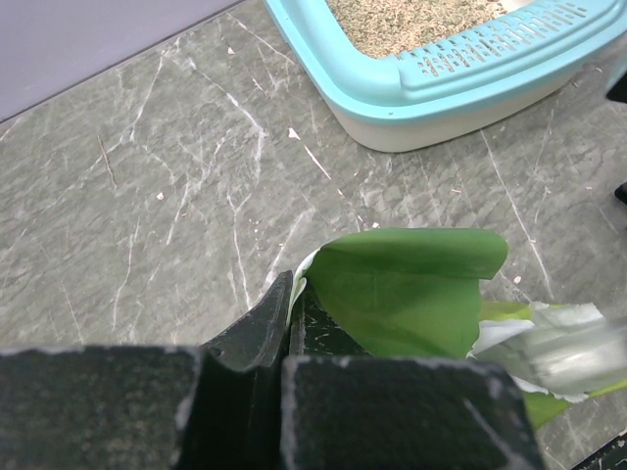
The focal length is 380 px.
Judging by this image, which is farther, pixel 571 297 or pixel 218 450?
pixel 571 297

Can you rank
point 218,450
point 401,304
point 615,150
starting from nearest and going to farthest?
1. point 218,450
2. point 401,304
3. point 615,150

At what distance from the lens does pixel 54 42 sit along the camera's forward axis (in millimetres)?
553

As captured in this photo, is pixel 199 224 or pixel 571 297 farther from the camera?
pixel 199 224

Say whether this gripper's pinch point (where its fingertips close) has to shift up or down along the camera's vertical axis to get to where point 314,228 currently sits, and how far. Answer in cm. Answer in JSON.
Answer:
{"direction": "up", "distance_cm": 2.7}

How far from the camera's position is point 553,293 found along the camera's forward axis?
0.344m

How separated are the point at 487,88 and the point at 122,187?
1.389 ft

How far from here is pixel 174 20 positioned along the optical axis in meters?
0.610

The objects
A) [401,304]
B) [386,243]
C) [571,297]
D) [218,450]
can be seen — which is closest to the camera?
[218,450]

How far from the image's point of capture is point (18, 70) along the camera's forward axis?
0.557 meters

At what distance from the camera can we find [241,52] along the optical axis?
1.823 ft

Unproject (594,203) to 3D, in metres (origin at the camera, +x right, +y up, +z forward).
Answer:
(0.279, 0.034, 0.375)

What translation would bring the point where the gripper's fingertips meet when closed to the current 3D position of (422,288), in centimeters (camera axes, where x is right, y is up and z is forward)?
(4.9, -0.2, 0.1)

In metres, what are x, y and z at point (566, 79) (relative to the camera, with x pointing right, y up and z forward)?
(0.274, 0.170, 0.408)

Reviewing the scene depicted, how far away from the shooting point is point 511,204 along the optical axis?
0.388 m

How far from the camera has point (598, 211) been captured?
37.1 cm

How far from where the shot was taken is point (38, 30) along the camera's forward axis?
20.99 inches

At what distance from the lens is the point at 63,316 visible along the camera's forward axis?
41.1 cm

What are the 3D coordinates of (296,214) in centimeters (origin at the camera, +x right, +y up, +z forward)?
(-1.7, 2.5, 42.1)

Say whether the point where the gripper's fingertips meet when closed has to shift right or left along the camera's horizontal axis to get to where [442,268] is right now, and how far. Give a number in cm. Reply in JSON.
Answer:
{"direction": "right", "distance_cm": 5.4}

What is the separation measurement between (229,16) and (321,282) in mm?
599

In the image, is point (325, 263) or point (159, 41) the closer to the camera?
point (325, 263)

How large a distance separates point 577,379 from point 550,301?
196 millimetres

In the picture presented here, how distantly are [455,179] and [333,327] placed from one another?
36.1 centimetres

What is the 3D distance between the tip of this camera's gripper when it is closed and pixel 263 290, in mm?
246

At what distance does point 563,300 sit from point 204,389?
386mm

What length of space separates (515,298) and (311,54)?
31.0 centimetres
